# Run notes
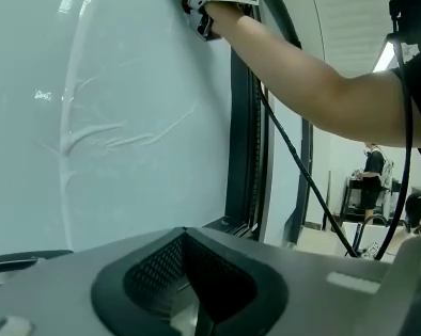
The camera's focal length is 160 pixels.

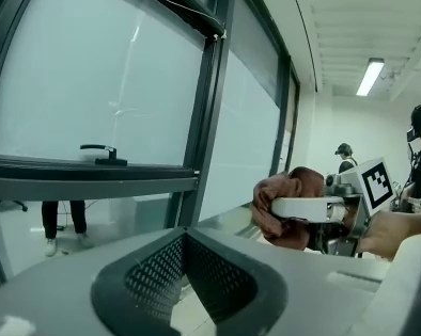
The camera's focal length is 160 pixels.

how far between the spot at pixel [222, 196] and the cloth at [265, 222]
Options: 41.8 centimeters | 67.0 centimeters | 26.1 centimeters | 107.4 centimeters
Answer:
107.4 centimeters
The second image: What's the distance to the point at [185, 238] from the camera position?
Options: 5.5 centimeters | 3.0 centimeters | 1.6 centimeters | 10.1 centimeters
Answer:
10.1 centimeters
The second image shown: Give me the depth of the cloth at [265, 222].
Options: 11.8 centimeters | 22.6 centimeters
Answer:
22.6 centimeters
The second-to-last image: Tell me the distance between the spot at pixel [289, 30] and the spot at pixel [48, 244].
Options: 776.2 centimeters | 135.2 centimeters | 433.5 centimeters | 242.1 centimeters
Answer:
242.1 centimeters
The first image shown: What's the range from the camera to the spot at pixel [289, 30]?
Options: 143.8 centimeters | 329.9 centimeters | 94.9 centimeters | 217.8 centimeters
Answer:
143.8 centimeters
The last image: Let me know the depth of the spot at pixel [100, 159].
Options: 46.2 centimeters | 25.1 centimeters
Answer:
46.2 centimeters
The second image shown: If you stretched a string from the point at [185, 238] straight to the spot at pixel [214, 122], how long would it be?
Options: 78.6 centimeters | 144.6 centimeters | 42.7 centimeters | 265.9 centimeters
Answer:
78.6 centimeters
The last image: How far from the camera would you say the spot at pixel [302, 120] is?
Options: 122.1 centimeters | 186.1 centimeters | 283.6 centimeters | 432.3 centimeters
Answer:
283.6 centimeters
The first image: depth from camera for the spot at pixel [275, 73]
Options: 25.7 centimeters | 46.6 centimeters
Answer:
25.7 centimeters
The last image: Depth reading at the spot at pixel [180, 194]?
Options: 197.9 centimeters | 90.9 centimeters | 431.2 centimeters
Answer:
90.9 centimeters
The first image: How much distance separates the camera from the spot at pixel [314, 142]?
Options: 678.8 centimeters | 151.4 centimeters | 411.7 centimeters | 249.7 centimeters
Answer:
249.7 centimeters
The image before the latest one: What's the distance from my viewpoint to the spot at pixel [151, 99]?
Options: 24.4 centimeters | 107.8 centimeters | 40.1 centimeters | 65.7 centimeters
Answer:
24.4 centimeters
